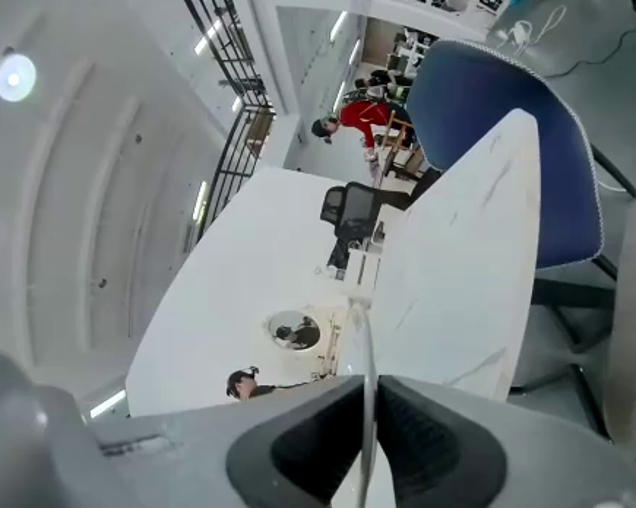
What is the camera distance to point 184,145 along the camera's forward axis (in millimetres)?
5268

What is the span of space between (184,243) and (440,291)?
24.393 feet

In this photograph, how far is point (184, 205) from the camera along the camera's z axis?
611.4 cm

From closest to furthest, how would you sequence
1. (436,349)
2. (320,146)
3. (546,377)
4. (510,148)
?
(510,148) < (436,349) < (546,377) < (320,146)

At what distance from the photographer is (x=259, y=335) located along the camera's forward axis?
2.244m

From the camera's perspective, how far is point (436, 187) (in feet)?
1.201

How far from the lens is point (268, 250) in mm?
2352

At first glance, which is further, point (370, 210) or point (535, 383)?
point (370, 210)

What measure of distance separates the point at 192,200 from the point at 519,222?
294.79 inches

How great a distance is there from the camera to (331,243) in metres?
2.258

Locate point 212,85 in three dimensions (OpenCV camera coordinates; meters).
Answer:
(-2.854, -4.205, 4.876)

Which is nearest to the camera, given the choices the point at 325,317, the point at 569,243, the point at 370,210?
the point at 569,243

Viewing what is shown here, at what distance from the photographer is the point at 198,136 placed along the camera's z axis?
5.603 m

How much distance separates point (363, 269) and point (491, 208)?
145.6cm

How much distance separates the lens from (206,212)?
4.159 meters

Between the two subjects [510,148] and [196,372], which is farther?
[196,372]

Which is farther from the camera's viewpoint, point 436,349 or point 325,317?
point 325,317

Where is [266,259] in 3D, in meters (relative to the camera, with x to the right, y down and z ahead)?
(-0.532, 0.051, 2.342)

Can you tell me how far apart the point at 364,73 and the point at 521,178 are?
6.892 meters

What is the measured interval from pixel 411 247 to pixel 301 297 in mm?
1884

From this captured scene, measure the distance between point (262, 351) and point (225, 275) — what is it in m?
0.881

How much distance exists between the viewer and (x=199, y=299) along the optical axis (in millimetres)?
2397

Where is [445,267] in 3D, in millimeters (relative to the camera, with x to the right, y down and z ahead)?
(168, 18, 262)
